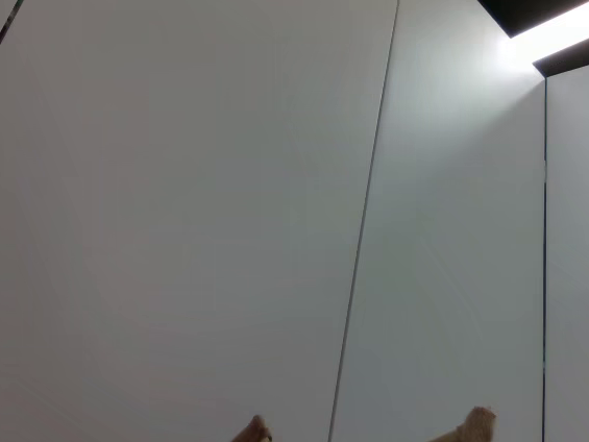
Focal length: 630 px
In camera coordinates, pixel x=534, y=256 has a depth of ninety-five centimetres.
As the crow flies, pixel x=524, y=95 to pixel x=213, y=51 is sixty-four centimetres.
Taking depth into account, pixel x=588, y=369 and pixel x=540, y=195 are twenty-seven centimetres apart.
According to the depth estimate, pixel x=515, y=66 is one hundred three centimetres from the camera.
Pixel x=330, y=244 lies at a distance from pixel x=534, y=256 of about forty-four centimetres.
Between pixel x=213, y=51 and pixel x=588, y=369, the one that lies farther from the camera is pixel x=588, y=369.
